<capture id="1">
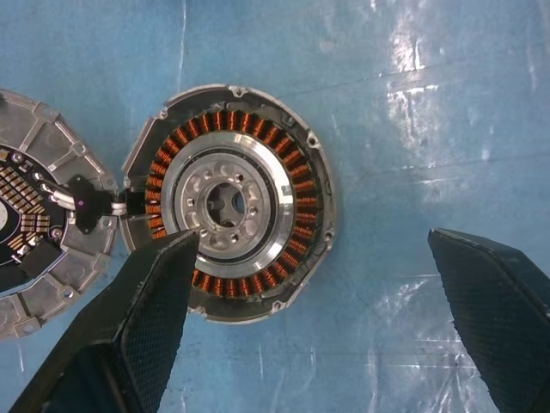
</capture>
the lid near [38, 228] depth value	134 millimetres.
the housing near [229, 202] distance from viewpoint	156 millimetres.
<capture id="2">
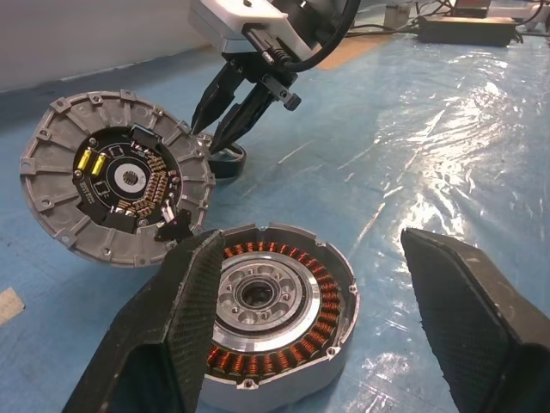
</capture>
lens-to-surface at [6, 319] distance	183 millimetres.
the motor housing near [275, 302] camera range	155 millimetres.
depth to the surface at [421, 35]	837 millimetres.
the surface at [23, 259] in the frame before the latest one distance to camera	132 millimetres.
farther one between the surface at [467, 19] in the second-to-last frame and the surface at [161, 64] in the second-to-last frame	The surface at [161, 64] in the second-to-last frame.
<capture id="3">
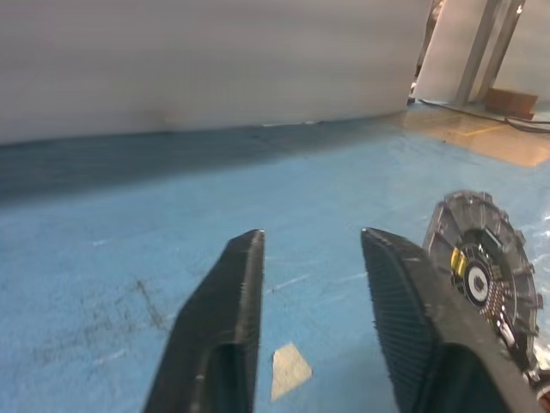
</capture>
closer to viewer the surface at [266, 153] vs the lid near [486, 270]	The lid near [486, 270].
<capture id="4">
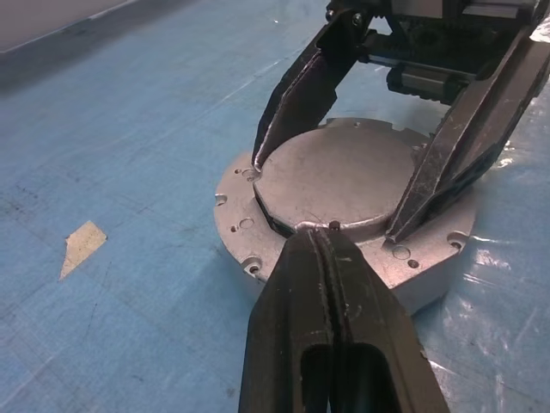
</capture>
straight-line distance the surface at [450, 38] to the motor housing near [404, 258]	91 millimetres.
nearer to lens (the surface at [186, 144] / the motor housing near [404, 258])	The motor housing near [404, 258].
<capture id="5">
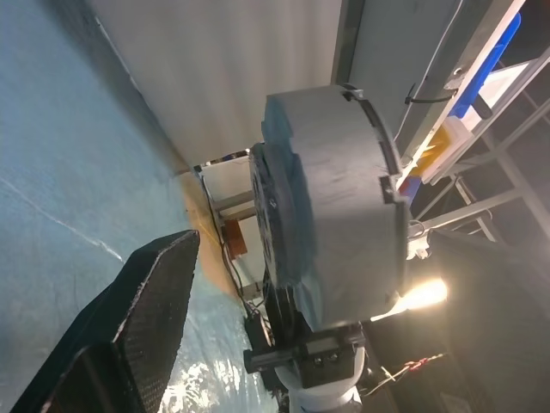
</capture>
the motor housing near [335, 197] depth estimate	89 millimetres.
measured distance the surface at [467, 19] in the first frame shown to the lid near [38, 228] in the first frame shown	188 millimetres.
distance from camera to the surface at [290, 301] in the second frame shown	155 millimetres.
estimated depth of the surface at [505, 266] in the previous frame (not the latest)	129 millimetres.
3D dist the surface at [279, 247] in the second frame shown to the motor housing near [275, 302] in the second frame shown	40 millimetres.
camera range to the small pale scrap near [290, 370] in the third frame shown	191 millimetres.
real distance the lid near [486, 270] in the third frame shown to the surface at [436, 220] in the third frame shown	45 millimetres.
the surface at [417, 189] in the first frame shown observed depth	140 millimetres.
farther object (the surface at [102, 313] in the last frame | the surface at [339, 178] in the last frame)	The surface at [339, 178] in the last frame.
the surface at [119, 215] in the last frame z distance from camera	344 millimetres.
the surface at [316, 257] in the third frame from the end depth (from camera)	290 millimetres.
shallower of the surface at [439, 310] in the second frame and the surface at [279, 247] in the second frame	The surface at [439, 310] in the second frame.
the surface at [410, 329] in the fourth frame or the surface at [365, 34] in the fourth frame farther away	The surface at [365, 34] in the fourth frame.
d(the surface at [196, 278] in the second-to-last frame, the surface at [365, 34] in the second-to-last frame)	133 millimetres.
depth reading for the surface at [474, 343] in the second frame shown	68 millimetres.
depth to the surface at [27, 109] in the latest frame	244 millimetres.
